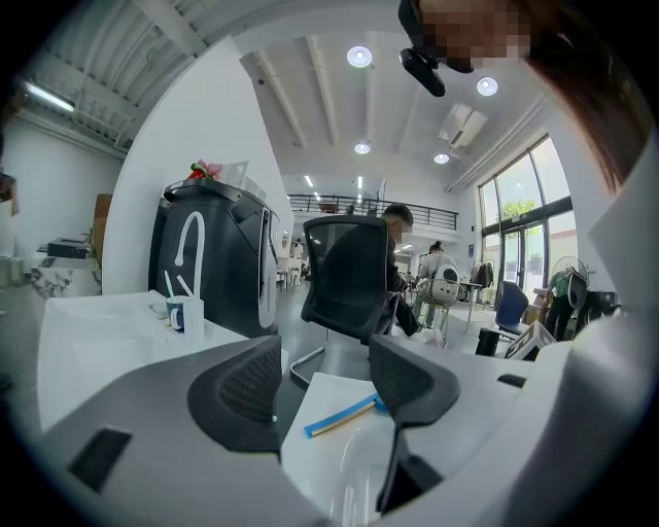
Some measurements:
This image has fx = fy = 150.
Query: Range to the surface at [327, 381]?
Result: 30.4 centimeters
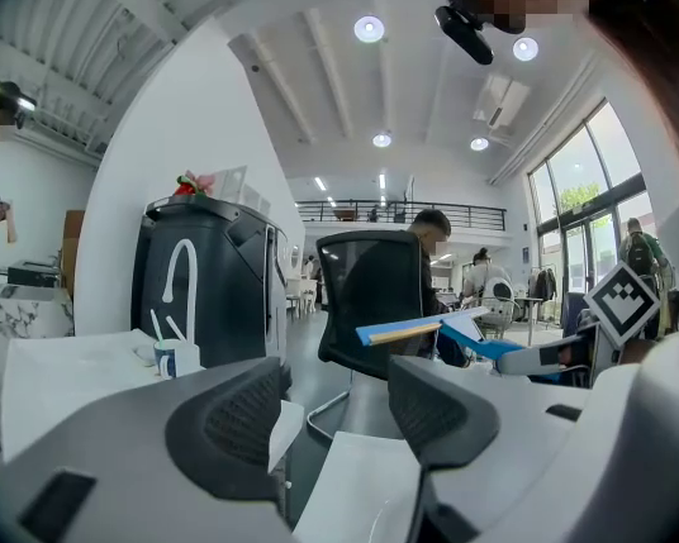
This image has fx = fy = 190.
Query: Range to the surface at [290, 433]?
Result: 29.8 centimeters
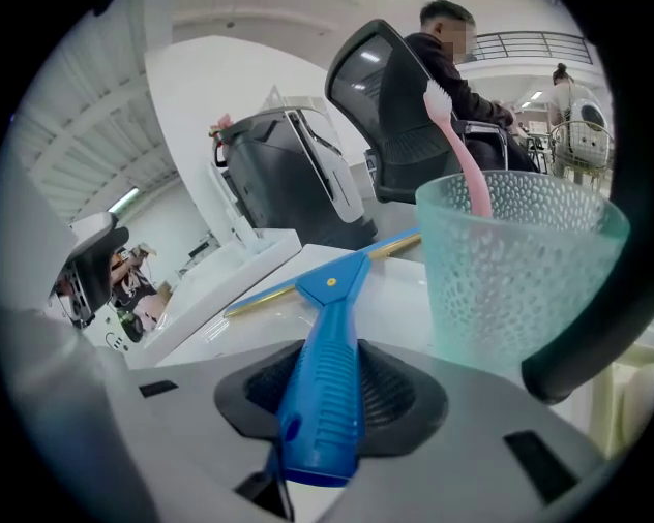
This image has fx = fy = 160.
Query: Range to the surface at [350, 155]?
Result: 232.7 centimeters
